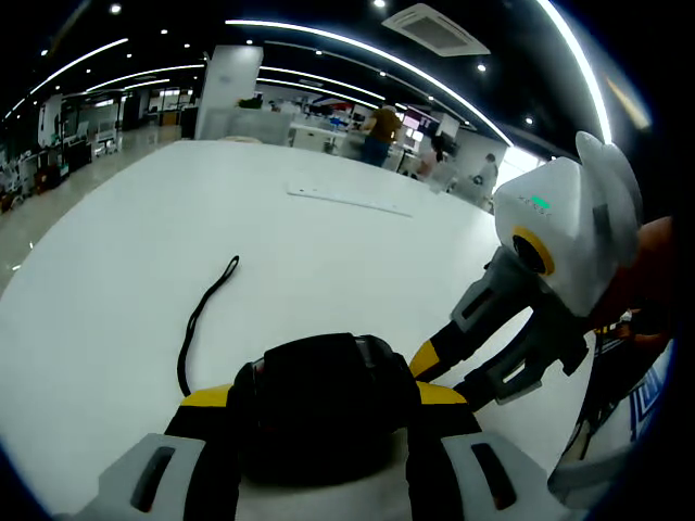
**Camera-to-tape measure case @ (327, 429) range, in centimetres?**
approx. 6.6cm

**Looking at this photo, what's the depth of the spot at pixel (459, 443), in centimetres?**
approx. 5.4cm

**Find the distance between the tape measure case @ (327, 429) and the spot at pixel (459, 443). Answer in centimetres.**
approx. 4.7cm

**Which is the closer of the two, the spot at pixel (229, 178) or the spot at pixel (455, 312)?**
the spot at pixel (455, 312)

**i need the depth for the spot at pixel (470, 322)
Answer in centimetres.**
approx. 13.5cm

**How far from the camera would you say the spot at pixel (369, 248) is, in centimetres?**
approx. 33.2cm

